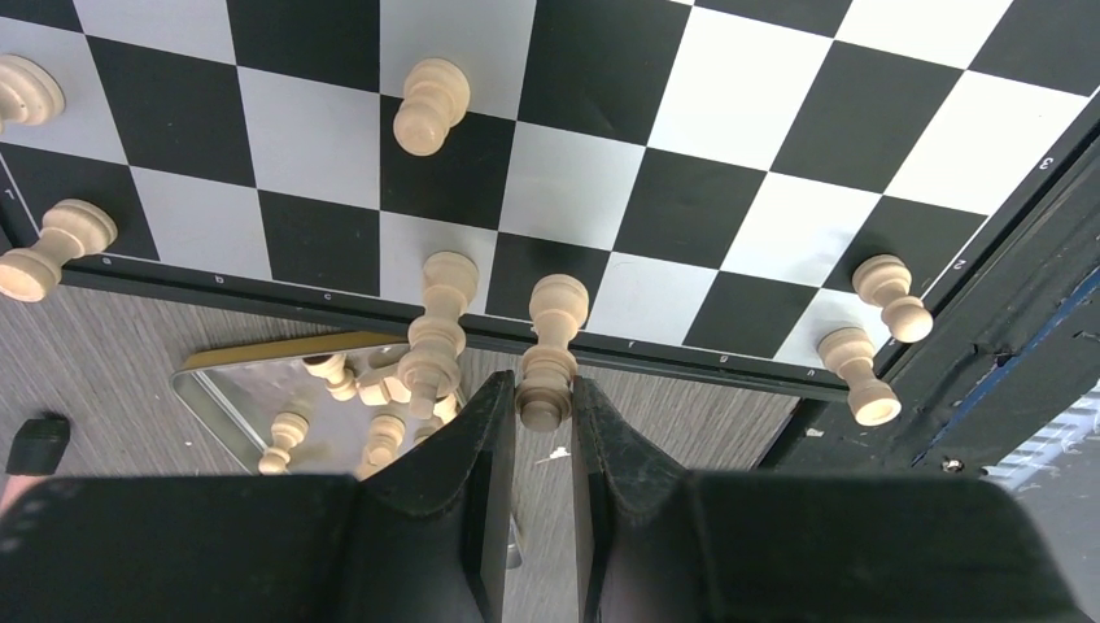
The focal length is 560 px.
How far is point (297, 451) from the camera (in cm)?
28.3
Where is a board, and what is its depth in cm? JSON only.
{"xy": [708, 148], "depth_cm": 15.2}
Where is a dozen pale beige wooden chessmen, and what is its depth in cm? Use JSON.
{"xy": [559, 297], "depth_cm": 16.4}
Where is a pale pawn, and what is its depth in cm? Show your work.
Position in the image: (884, 278)
Edge pixels: (868, 260), (921, 339)
Span in pixels = sqrt((921 - 868)^2 + (339 - 260)^2) = 95 px
Real span: about 2.8 cm
Distance from the camera = focal length * real span / span in pixels = 560 * 2.8 / 95 = 16.5 cm
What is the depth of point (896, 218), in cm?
16.6
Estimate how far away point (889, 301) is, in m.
0.169
